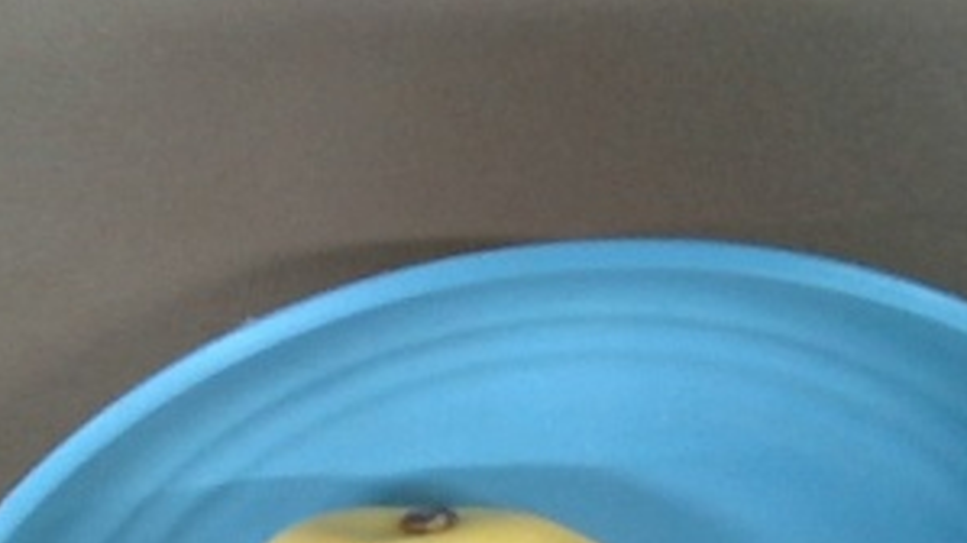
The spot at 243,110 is 0 mm above the table.
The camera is 157 mm above the table.
